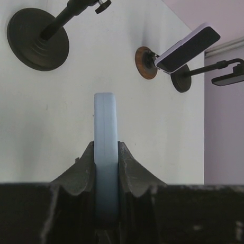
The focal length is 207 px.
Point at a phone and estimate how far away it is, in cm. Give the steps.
Location: (105, 128)
Opposite edges: (105, 92), (107, 227)
Span in pixels = √((107 − 105)² + (227 − 92)²) = 135 px
Actual span ≈ 7.0 cm
Distance = focal length × actual span ÷ span in pixels = 207 × 7.0 ÷ 135 = 10.7 cm
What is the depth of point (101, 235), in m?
0.10
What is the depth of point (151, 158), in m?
0.56
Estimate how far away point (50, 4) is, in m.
0.40
